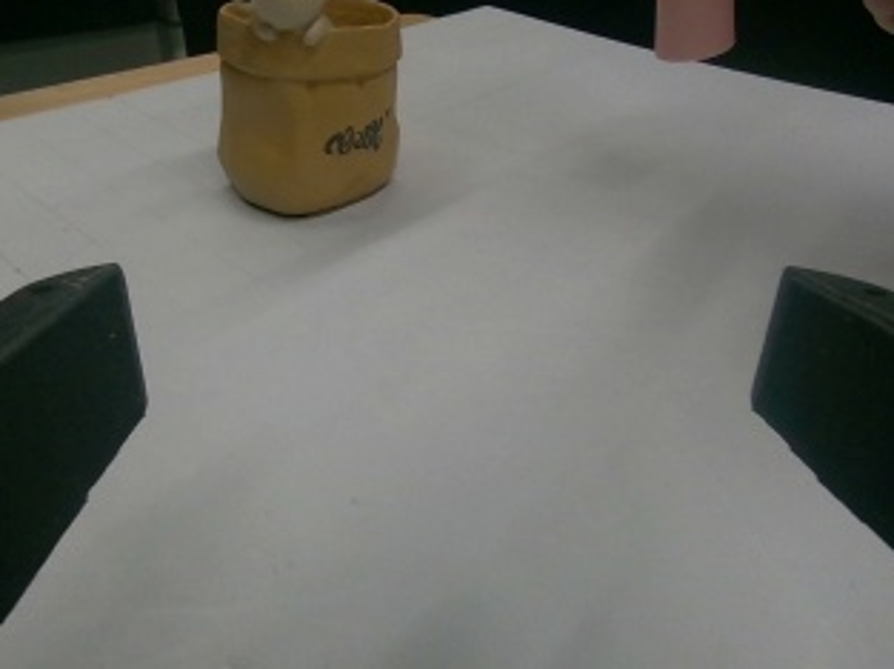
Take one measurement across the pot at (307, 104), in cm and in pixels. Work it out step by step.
True size ≈ 7.5 cm
Edges: (221, 100), (395, 100)
Apparent size = 395 - 221 = 174 px
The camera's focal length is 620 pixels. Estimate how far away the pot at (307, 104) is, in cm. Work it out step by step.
Depth = focal length * true size / apparent size = 620 * 7.5 / 174 = 26.7 cm
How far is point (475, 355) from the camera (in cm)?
21.3
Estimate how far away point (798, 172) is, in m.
0.359
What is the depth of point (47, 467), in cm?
6.7
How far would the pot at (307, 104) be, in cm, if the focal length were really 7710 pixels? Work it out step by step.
Depth = focal length * true size / apparent size = 7710 * 7.5 / 174 = 332.3 cm
